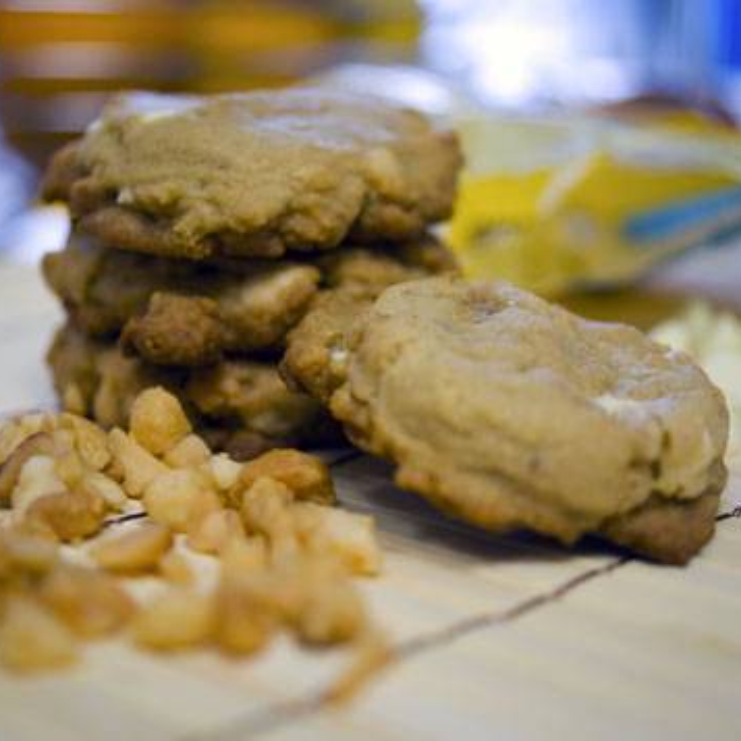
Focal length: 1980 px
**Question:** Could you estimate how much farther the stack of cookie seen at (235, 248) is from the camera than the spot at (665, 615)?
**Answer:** Roughly 4.6 centimetres

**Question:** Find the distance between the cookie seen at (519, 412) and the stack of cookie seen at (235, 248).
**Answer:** Roughly 6.4 centimetres

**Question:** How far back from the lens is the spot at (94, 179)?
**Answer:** Roughly 33.8 centimetres

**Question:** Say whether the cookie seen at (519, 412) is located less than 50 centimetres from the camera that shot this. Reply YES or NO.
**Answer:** YES

